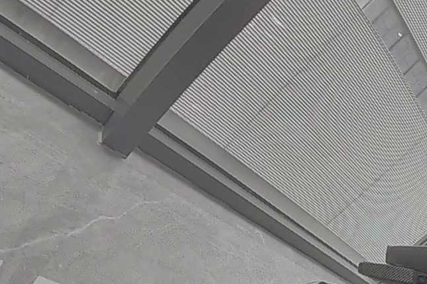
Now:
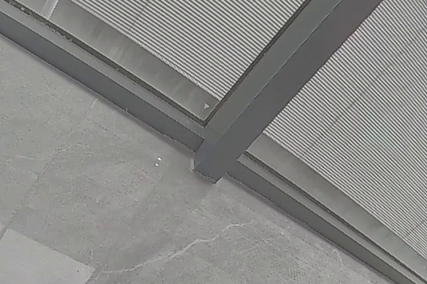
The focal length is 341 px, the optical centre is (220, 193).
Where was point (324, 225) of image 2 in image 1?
[245, 205]
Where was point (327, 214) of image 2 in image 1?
[248, 194]
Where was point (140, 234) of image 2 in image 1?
[30, 209]
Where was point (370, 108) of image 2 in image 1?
[291, 82]
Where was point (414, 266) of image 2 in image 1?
[338, 247]
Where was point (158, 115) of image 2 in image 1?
[62, 84]
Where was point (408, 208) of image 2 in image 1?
[330, 188]
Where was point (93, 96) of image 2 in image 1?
out of view
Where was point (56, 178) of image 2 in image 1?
out of view
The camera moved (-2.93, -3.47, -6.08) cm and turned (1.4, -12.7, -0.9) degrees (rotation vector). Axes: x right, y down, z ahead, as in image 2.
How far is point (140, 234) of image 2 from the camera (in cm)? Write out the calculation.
Match in image 1: (30, 209)
Lens distortion: too large to triangulate
Estimated depth: about 52.0 cm
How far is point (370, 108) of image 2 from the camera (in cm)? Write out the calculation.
Match in image 1: (291, 82)
Lens distortion: too large to triangulate
Estimated depth: about 85.3 cm
